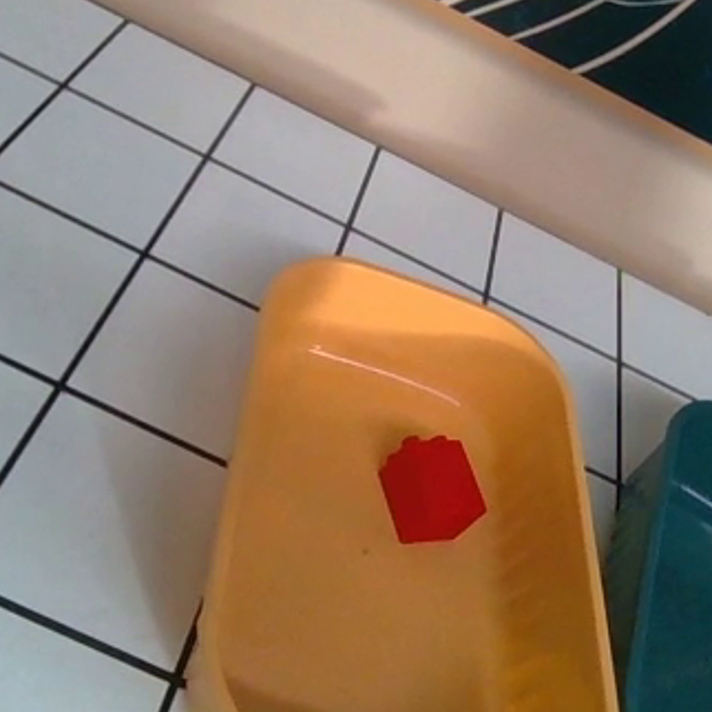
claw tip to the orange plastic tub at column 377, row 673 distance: 304 mm
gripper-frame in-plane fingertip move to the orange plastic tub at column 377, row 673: right by 21 mm, then down by 237 mm
